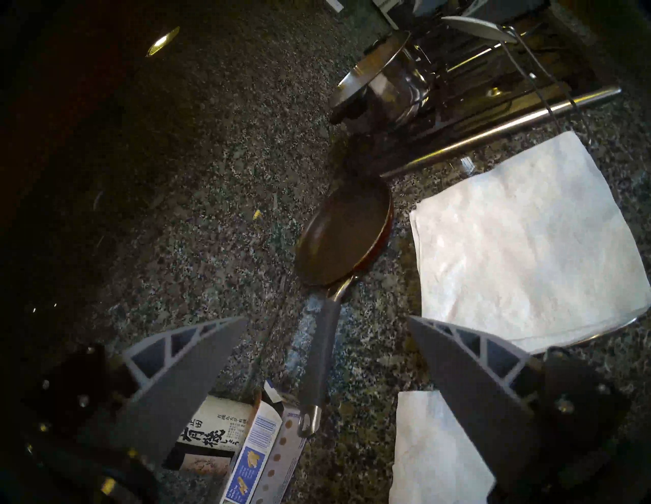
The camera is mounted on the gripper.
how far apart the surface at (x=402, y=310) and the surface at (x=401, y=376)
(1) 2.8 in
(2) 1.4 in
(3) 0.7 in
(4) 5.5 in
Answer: (1) 2.8 in
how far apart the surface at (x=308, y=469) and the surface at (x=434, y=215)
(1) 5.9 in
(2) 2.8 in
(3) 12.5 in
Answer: (3) 12.5 in
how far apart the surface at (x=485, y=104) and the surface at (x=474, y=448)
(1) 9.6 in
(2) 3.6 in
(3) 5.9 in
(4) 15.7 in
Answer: (4) 15.7 in
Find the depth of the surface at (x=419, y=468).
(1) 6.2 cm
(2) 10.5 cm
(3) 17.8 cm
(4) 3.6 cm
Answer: (3) 17.8 cm
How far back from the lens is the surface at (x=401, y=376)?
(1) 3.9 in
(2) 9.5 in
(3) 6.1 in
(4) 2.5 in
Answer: (2) 9.5 in
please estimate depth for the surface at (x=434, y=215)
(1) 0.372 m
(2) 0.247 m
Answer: (2) 0.247 m
